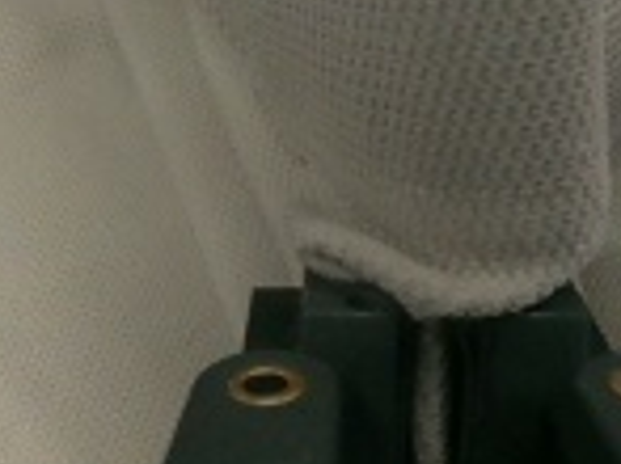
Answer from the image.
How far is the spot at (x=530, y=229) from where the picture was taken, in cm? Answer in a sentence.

In camera coordinates, the spot at (x=530, y=229) has a depth of 8.2 centimetres.

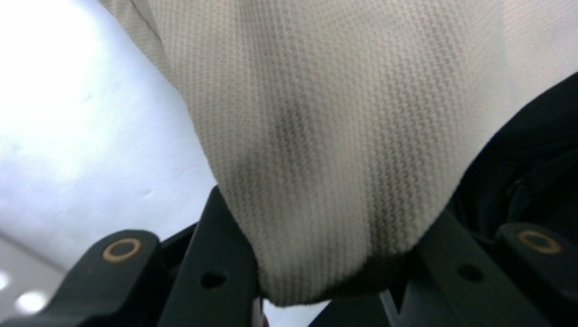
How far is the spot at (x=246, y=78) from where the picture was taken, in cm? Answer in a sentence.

In camera coordinates, the spot at (x=246, y=78) has a depth of 7.4 centimetres.

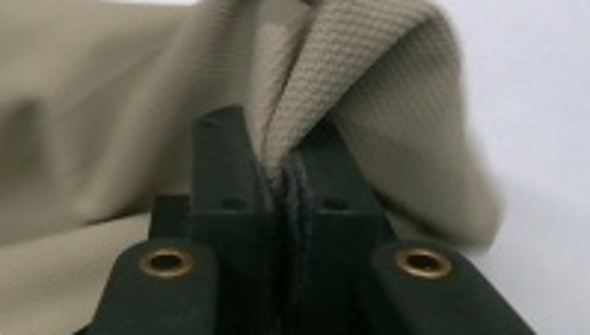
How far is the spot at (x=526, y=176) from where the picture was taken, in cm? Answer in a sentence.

In camera coordinates, the spot at (x=526, y=176) has a depth of 16.8 centimetres.

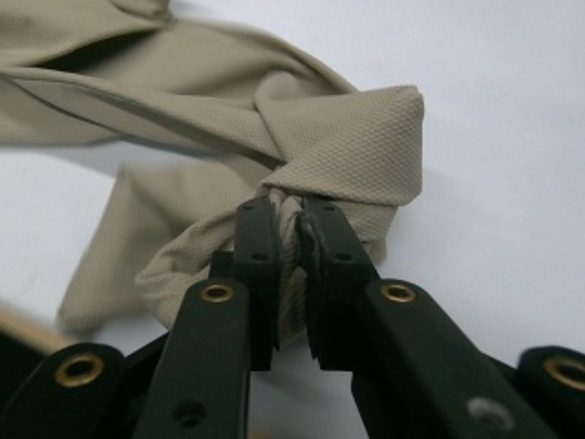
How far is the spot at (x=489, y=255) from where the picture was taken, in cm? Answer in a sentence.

In camera coordinates, the spot at (x=489, y=255) has a depth of 14.8 centimetres.

